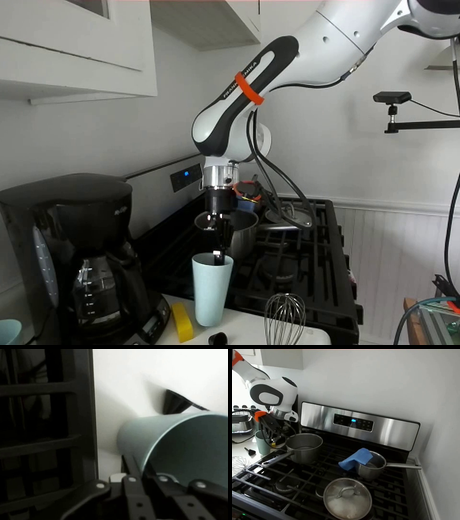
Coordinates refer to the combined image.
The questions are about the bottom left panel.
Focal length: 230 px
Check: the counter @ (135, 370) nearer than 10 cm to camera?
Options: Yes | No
No
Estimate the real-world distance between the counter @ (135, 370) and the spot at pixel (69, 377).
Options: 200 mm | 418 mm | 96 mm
96 mm
